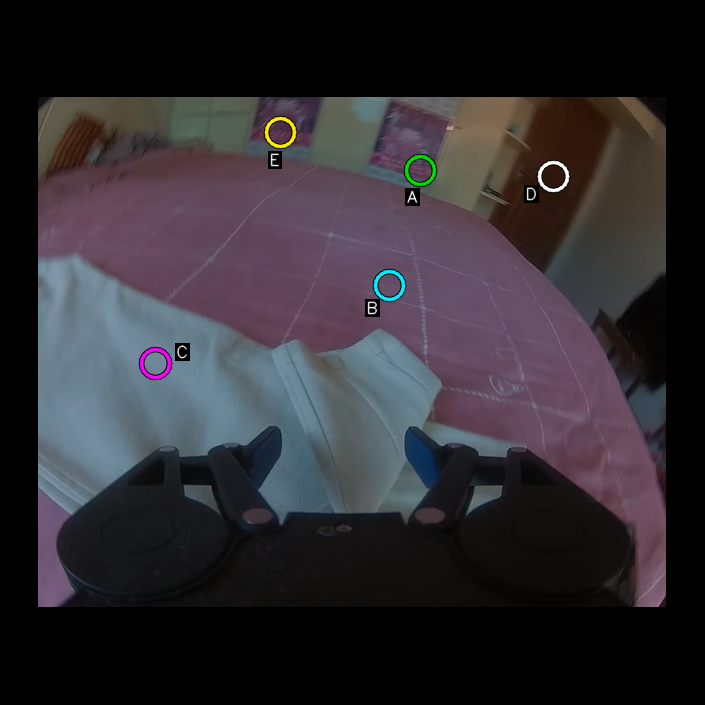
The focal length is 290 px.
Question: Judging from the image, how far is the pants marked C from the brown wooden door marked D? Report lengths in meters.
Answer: 2.88 m

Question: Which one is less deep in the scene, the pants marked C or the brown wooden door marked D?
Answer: The pants

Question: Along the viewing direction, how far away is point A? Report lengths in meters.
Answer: 1.49 m

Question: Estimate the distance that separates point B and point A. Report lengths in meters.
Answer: 1.59 m

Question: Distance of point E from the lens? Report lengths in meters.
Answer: 1.33 m

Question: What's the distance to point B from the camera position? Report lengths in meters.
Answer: 0.41 m

